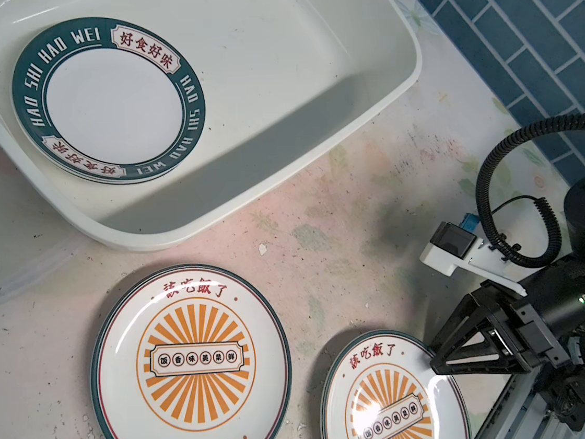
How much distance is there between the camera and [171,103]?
36.6cm

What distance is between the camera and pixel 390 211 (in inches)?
19.00

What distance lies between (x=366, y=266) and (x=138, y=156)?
28.2cm

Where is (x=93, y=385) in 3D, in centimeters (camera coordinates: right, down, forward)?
(-16.1, 12.6, 25.2)

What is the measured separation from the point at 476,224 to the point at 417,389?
0.177m

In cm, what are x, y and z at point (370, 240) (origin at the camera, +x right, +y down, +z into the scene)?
(9.1, 2.7, 45.1)

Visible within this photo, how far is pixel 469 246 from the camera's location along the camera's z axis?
38.4 cm

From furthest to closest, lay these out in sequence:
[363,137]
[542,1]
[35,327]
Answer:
[542,1] → [363,137] → [35,327]

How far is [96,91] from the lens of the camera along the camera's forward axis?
1.108 feet

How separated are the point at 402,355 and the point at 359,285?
0.275ft

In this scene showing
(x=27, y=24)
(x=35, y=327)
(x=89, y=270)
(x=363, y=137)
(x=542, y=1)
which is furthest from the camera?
(x=542, y=1)

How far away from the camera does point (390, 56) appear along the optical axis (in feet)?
1.594

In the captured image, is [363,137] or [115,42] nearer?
[115,42]

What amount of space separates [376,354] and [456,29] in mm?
622

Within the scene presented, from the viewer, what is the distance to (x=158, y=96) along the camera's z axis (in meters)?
0.364

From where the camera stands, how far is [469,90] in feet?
2.165

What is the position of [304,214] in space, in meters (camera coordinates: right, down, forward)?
(0.011, -0.003, 0.421)

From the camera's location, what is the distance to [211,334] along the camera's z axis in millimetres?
320

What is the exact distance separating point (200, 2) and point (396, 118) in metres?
0.306

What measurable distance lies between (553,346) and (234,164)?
34.6 cm

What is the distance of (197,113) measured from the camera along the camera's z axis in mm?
366

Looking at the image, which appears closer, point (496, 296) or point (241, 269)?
point (241, 269)

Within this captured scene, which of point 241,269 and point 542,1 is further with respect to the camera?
point 542,1
